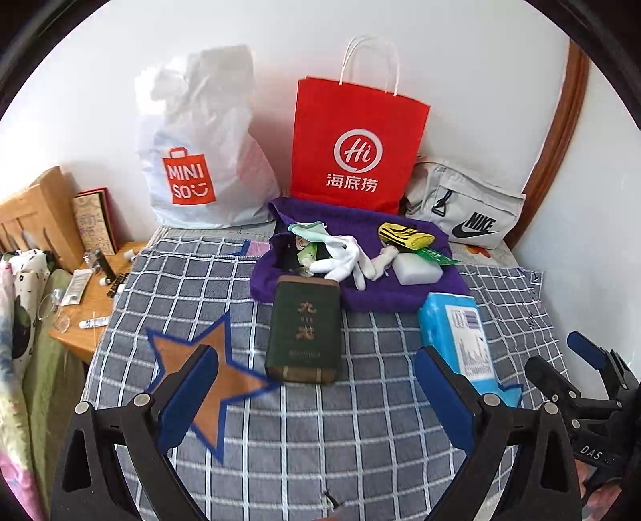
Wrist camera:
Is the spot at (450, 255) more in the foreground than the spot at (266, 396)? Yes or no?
no
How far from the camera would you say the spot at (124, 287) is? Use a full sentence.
From the lens, the spot at (124, 287) is about 12.5 in away.
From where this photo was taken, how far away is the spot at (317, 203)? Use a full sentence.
From where the picture was taken, the spot at (317, 203) is about 18.4 in away.
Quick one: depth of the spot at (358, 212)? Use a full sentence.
From the lens, the spot at (358, 212) is about 18.6 in away.
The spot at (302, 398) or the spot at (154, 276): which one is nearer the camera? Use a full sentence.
In the comparison between the spot at (302, 398) and the spot at (154, 276), the closer to the camera is the spot at (302, 398).
